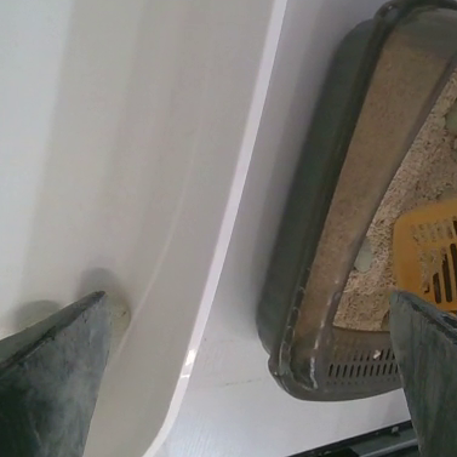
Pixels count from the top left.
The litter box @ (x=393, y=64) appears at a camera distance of 33.5 centimetres.
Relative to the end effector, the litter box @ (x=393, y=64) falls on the right.
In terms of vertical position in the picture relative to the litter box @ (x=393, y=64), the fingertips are further down.
